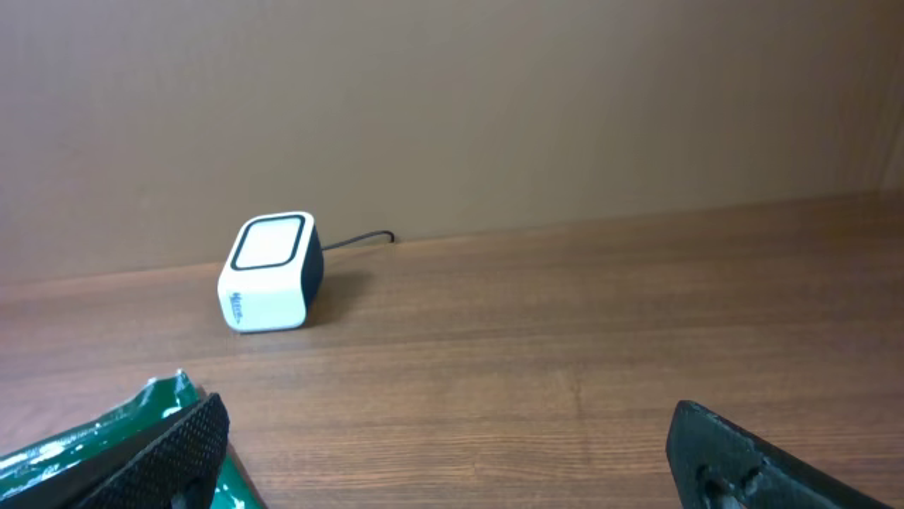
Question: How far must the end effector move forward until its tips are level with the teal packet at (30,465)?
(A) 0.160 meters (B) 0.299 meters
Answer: (A)

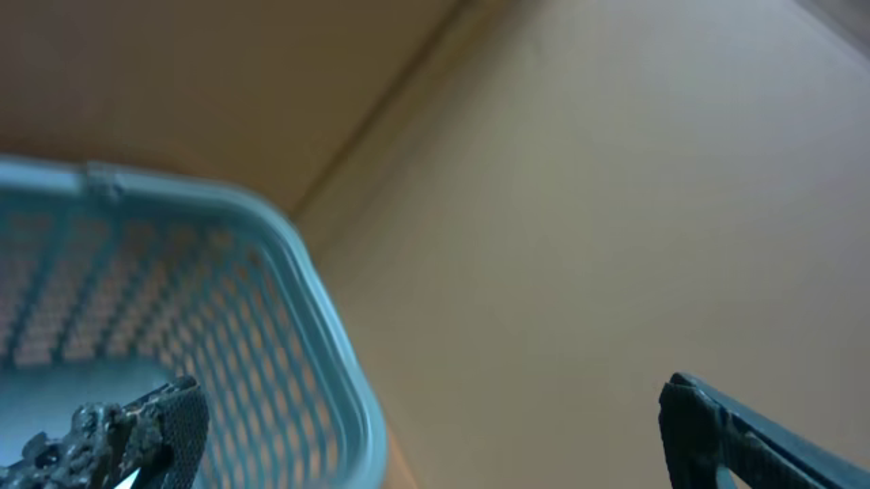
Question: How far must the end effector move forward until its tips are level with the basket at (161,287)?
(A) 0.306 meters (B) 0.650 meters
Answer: (A)

